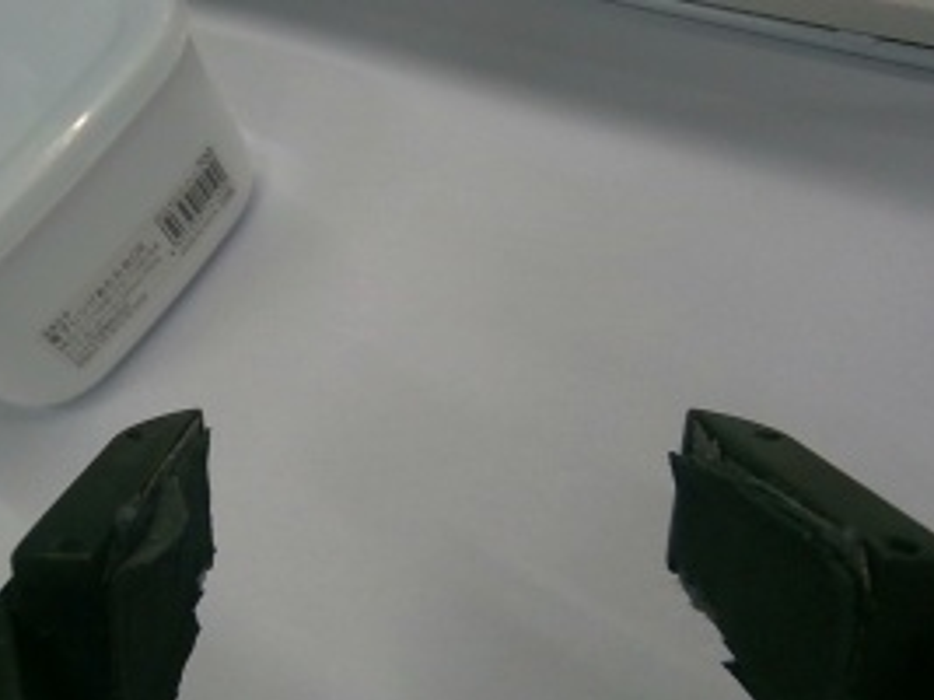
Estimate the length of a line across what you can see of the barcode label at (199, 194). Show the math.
True size ≈ 2.5 cm
Endpoints: (166, 236), (221, 168)
Size in the image = √((221 - 166)² + (236 - 168)²) = 87 px
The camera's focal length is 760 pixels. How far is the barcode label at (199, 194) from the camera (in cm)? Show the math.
Distance = focal length · true size / size in the image = 760 · 2.5 / 87 = 21.8 cm
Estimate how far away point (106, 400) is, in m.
0.22
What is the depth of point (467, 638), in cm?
16.1
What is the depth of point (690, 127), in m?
0.20
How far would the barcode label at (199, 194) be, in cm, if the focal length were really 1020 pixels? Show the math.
Distance = focal length · true size / size in the image = 1020 · 2.5 / 87 = 29.3 cm
